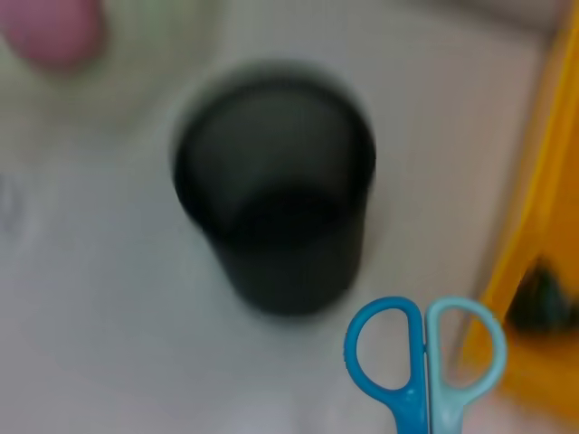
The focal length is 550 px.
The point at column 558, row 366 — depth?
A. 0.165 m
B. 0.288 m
B.
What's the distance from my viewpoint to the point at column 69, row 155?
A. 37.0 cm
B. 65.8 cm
A.
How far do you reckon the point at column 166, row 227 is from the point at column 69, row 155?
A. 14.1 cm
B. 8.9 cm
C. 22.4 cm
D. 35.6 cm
B.
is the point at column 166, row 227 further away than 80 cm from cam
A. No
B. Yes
A.
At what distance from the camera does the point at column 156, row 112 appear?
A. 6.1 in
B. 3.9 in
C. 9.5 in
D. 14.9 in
D.
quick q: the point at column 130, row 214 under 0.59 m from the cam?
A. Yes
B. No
A.
